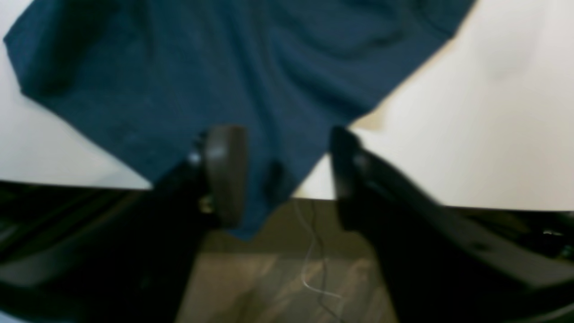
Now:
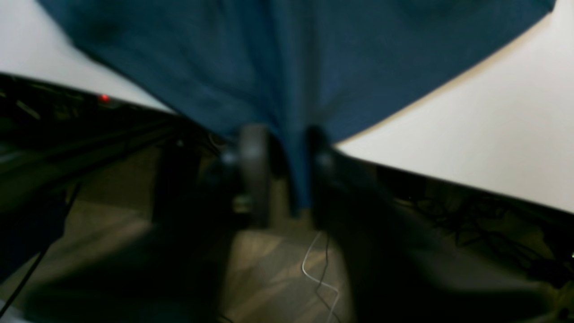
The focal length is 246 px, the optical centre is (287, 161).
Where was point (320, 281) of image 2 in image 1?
[322, 291]
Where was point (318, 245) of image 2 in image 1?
[313, 256]
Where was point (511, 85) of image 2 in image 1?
[410, 124]
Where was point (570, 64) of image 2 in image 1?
[452, 101]
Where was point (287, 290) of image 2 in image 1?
[291, 305]
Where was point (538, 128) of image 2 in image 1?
[440, 150]
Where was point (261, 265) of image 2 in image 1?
[261, 286]
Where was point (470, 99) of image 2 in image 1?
[381, 139]
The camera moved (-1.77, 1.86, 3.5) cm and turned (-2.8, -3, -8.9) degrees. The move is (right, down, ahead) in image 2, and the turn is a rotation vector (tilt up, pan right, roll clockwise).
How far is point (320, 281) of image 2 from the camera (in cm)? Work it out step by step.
Same point in image 1: (322, 291)
Lens distortion: small
Without the rotation = (322, 291) rotated by (2.8, 3, 8.9) degrees = (315, 282)
Parallax in x = 315 - 320 = -5 px, too small to triangulate
Estimated depth: about 107.0 cm
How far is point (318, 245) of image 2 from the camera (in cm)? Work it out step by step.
Same point in image 1: (313, 256)
Lens distortion: small
Without the rotation = (313, 256) rotated by (2.8, 3, 8.9) degrees = (312, 247)
Parallax in x = 312 - 318 = -6 px, too small to triangulate
Estimated depth: about 101.7 cm
